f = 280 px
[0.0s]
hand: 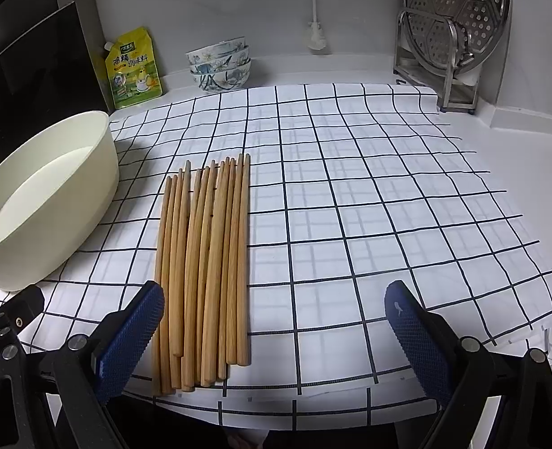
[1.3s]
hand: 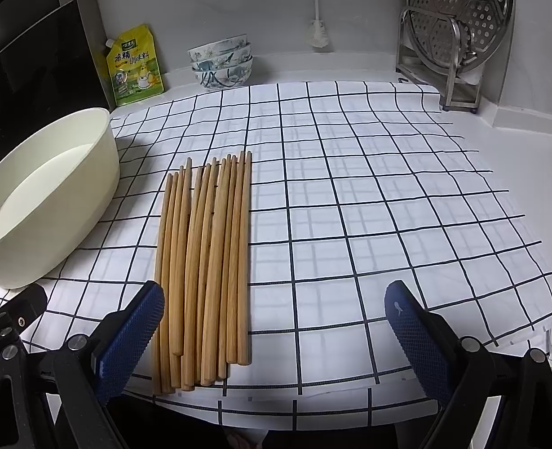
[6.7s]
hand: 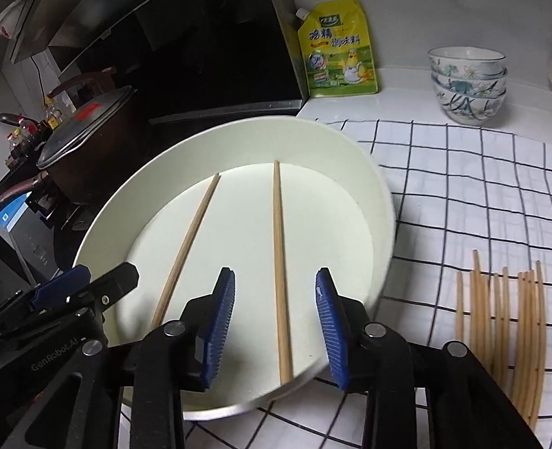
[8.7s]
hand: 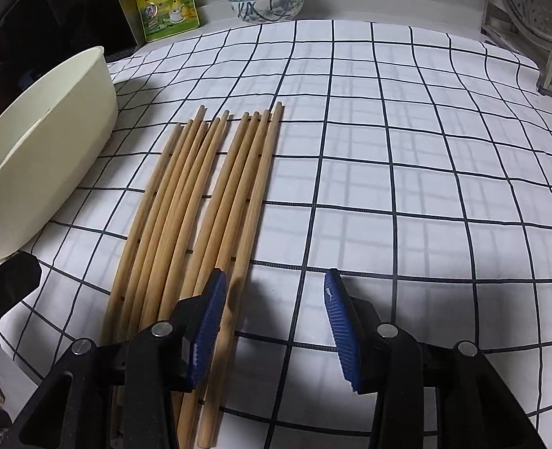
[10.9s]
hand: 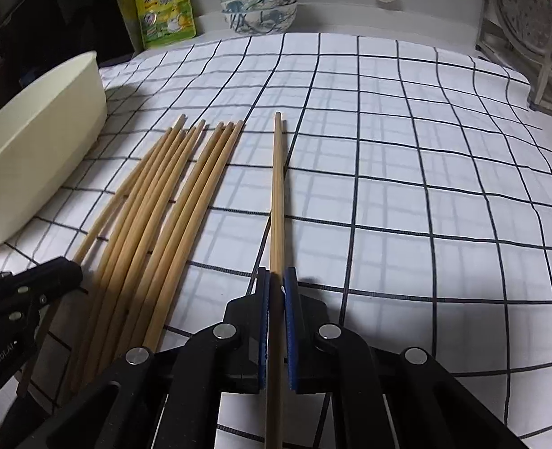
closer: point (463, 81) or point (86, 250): point (86, 250)
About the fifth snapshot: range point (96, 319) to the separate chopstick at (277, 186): 13.6 cm
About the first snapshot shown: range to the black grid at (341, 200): 26.0 cm
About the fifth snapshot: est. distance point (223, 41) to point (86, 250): 32.1 cm
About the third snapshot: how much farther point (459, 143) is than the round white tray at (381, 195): 9.6 cm
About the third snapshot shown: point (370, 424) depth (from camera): 4.9 cm
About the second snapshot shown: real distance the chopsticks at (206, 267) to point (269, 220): 7.0 cm
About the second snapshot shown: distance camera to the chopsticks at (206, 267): 21.4 cm
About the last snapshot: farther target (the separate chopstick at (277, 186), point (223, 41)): point (223, 41)
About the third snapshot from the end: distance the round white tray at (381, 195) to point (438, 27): 36.8 cm
